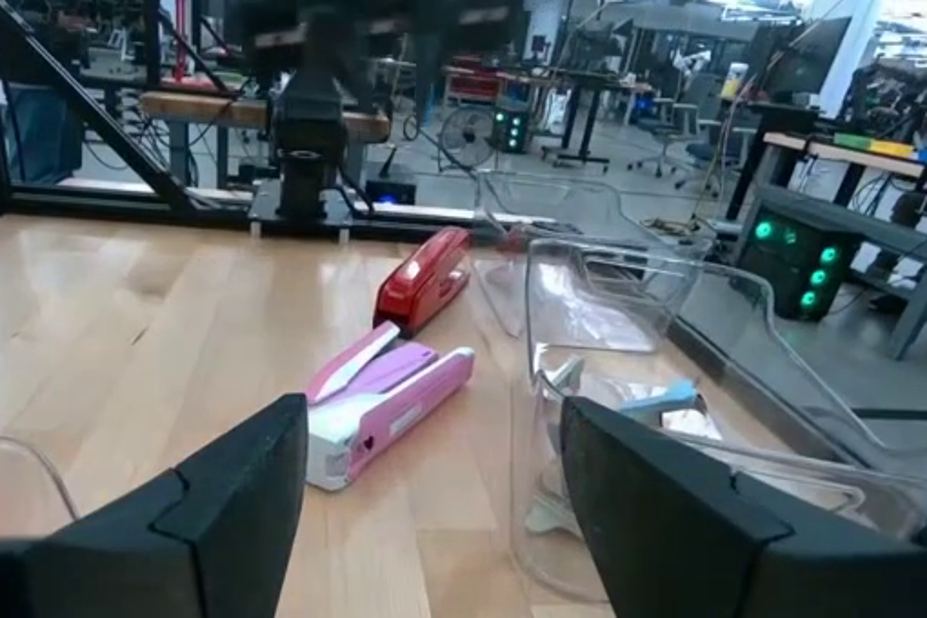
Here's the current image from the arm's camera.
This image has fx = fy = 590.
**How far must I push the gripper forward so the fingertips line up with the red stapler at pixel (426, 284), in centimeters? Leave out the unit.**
39.8

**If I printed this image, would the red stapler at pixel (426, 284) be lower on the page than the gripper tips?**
no

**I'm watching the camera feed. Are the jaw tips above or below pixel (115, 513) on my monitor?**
above

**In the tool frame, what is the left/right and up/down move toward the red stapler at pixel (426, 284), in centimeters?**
2.5 right, 9.5 down

